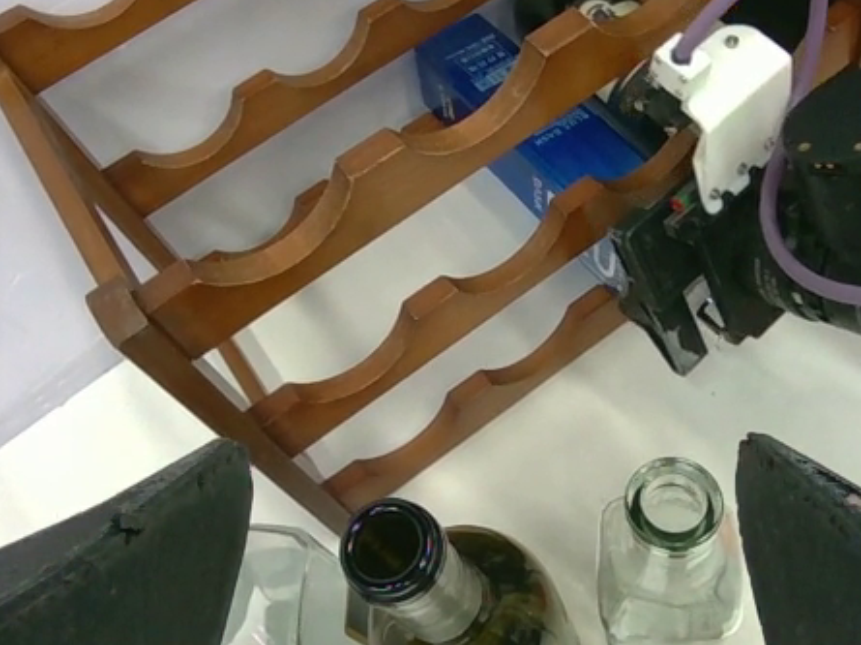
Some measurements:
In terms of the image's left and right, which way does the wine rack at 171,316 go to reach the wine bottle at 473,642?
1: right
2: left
1
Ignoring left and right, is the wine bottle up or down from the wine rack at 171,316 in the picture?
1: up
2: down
2
